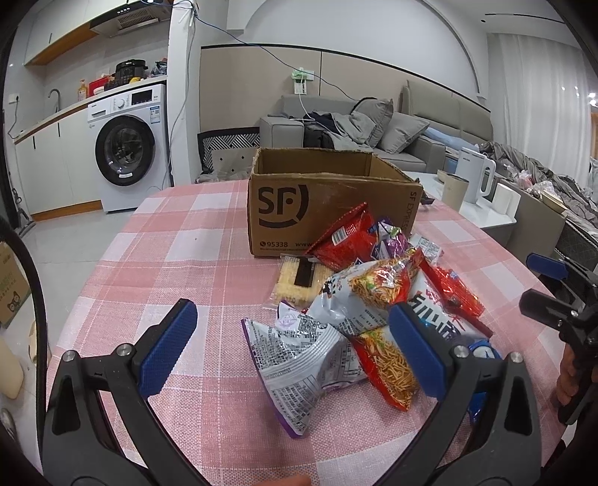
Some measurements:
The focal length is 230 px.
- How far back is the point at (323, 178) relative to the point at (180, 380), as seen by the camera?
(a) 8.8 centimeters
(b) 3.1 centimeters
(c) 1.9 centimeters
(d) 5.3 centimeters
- a
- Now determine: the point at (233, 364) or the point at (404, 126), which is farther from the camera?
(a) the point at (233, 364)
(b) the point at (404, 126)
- b
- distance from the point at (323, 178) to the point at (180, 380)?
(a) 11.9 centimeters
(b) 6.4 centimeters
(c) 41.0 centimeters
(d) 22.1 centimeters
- d
